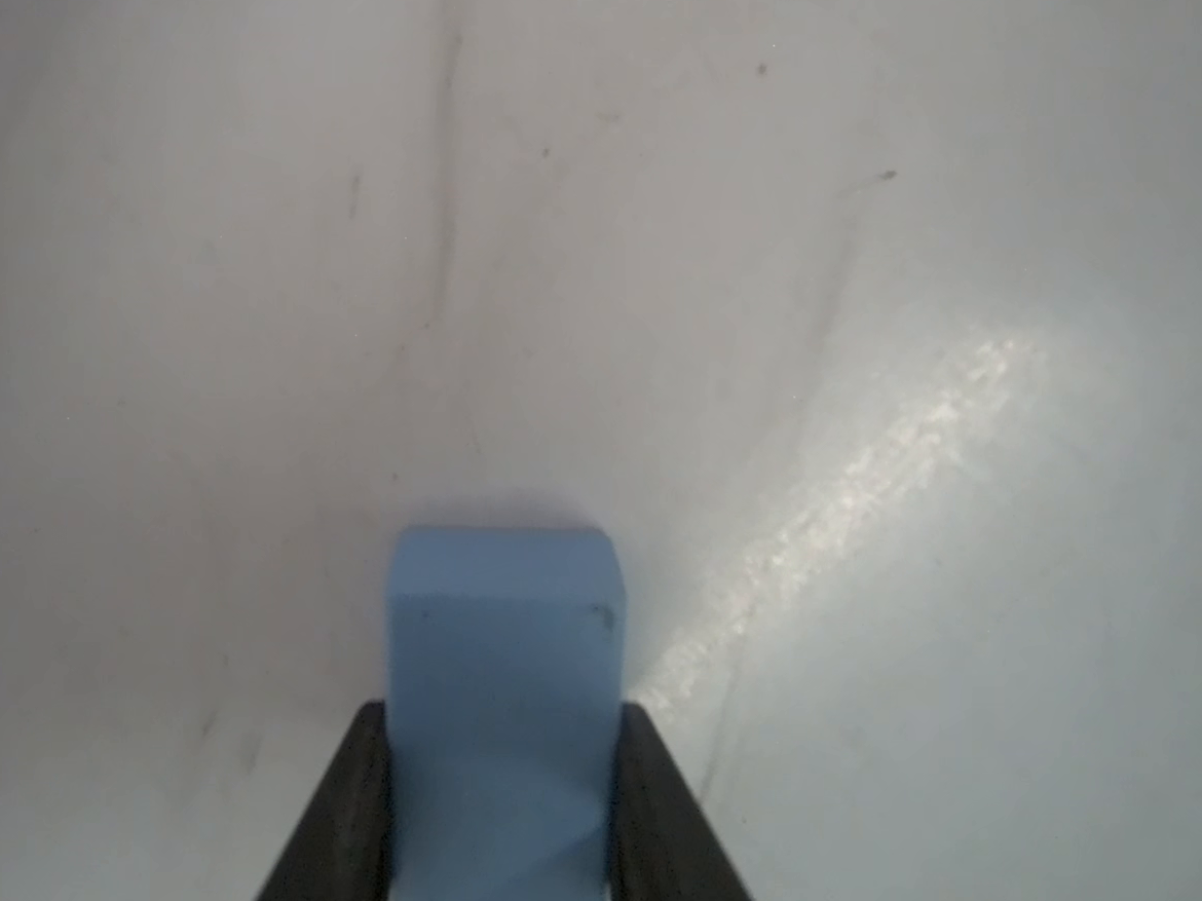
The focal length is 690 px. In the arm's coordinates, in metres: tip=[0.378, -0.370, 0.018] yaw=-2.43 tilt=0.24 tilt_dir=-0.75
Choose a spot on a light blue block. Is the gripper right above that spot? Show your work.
Light blue block: at (500, 607)
Spot straight below the gripper: (503, 746)
Gap right in the image ≈ 0.000 m
Gap up in the image ≈ 0.025 m
Image right, in the arm's axes = (cos(yaw), sin(yaw)) = (cos(-2.43), sin(-2.43)) = (-0.757, -0.653)
Image up, in the arm's axes = (-sin(yaw), cos(yaw)) = (0.653, -0.757)
Move = gap right × image right + gap up × image up = 0.000 × (-0.757, -0.653) + 0.025 × (0.653, -0.757) = (0.016, -0.019) m
Goal = tip + move = (0.378, -0.370) + (0.016, -0.019) = (0.394, -0.389) m
Length of the move = √(0.016² + (-0.019)²) = 0.025 m
Lined up (within 0.02 m)? 0.025 ≥ 0.02, so no
